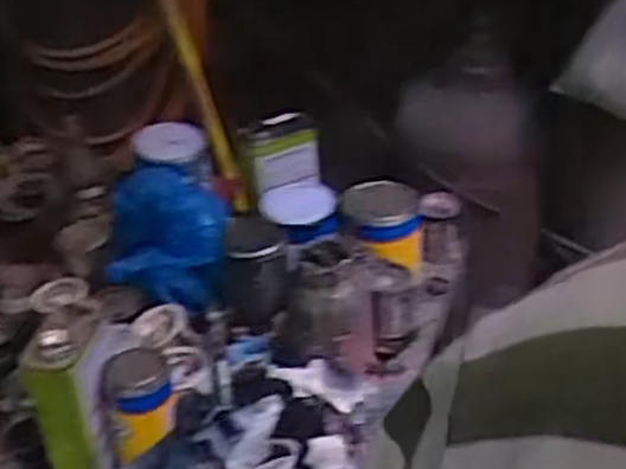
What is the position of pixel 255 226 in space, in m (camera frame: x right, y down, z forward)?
(-0.073, -0.010, 1.060)

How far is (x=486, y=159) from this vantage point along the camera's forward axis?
4.329ft

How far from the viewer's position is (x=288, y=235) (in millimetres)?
1053

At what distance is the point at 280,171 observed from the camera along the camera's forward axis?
1.200 m

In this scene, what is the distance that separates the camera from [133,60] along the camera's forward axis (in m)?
1.582

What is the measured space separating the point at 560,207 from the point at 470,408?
1.135 m

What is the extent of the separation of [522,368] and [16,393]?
832 mm

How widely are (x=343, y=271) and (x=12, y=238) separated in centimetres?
48.2

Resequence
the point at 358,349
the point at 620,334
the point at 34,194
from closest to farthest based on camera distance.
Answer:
1. the point at 620,334
2. the point at 358,349
3. the point at 34,194

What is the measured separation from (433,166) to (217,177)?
0.334m

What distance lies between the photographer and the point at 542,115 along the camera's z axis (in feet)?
4.206

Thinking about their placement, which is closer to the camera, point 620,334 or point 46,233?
point 620,334

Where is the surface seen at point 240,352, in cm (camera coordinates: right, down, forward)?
(-9.0, 14.5, 102.4)

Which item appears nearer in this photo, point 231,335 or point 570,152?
point 231,335

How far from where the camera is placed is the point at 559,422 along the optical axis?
7.87 inches

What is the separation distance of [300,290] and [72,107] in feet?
2.766

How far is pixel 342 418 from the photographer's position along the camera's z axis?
97.0 centimetres

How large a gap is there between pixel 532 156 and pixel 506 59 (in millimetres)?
152

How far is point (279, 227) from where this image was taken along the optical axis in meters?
1.066

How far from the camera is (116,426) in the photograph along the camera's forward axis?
2.807 feet

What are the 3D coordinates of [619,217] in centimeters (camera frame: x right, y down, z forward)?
(48.0, -2.7, 131.8)

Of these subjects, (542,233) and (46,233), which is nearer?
(46,233)

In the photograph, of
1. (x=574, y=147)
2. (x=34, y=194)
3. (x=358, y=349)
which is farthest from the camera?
(x=574, y=147)
